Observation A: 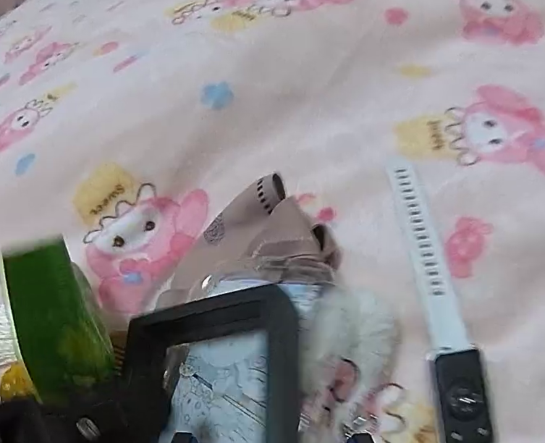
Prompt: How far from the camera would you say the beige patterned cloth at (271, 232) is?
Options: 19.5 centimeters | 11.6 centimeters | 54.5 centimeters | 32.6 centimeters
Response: 19.5 centimeters

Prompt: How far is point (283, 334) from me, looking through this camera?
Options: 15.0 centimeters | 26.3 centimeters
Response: 15.0 centimeters

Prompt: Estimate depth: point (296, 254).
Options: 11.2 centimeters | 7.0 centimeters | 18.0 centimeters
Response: 18.0 centimeters

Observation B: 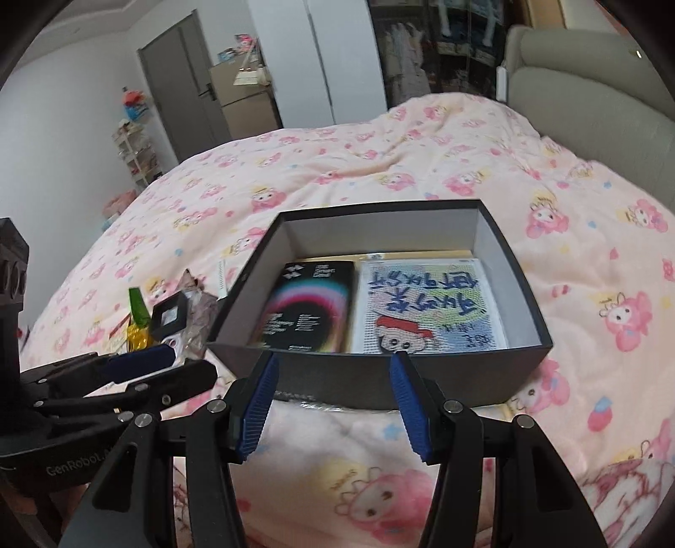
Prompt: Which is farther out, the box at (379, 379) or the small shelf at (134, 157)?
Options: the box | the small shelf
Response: the small shelf

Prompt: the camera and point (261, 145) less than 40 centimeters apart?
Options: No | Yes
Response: No

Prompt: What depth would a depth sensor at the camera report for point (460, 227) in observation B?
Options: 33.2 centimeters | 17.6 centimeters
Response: 33.2 centimeters

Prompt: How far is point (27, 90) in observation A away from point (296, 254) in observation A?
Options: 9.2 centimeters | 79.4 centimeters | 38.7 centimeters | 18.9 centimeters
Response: 38.7 centimeters

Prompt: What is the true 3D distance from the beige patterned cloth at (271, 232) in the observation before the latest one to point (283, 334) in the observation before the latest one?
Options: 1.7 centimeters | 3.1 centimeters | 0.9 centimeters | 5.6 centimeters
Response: 5.6 centimeters

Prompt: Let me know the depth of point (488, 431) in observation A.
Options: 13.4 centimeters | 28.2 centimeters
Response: 13.4 centimeters

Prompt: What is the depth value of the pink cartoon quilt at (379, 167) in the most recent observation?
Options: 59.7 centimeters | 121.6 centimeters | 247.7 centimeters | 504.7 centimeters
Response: 59.7 centimeters

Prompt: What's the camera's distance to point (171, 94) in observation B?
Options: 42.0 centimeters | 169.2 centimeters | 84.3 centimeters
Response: 169.2 centimeters

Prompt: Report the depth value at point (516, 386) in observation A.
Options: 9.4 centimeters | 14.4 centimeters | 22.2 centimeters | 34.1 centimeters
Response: 14.4 centimeters

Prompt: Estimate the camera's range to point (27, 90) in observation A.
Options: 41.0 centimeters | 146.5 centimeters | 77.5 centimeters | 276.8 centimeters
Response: 41.0 centimeters

